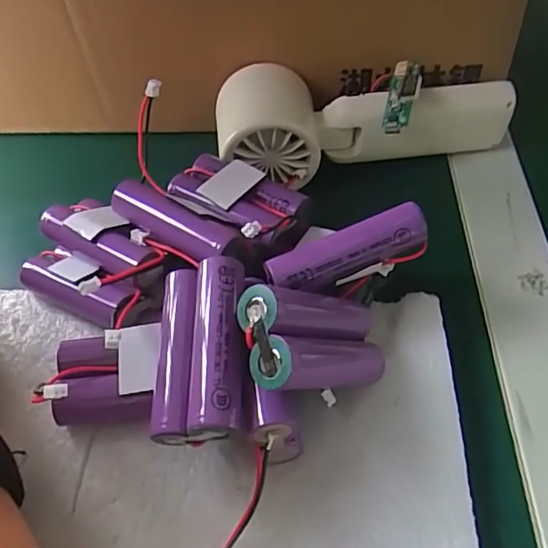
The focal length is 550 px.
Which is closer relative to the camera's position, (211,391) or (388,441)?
(211,391)

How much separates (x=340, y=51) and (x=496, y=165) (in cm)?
12.6

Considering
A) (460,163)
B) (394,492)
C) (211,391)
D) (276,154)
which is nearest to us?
(211,391)

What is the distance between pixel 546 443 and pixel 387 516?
2.99 inches

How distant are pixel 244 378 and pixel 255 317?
0.022 m

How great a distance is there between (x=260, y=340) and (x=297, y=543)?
75 millimetres

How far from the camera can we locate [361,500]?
0.204 metres

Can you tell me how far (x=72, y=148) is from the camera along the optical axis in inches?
14.56

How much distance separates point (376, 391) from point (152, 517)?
0.098m

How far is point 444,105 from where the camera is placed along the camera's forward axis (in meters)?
0.308

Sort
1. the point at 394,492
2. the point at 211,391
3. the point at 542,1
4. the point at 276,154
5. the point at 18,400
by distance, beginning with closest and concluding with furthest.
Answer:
the point at 211,391 < the point at 394,492 < the point at 18,400 < the point at 276,154 < the point at 542,1

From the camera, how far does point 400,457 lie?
0.212 m

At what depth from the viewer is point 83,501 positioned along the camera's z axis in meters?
0.208

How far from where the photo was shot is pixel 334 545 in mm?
196

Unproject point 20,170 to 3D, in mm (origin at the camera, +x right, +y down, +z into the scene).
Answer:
(-163, -66, 356)

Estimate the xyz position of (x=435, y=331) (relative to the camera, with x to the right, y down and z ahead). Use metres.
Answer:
(0.071, 0.025, 0.242)

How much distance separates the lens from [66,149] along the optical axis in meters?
0.370

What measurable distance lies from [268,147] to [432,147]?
3.95 inches

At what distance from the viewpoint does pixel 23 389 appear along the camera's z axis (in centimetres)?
24.0

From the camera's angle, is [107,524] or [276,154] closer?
[107,524]

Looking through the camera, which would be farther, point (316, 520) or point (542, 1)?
point (542, 1)

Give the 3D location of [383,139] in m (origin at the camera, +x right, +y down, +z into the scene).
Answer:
(0.063, -0.077, 0.316)

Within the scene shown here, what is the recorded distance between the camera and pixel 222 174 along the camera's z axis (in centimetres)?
27.8
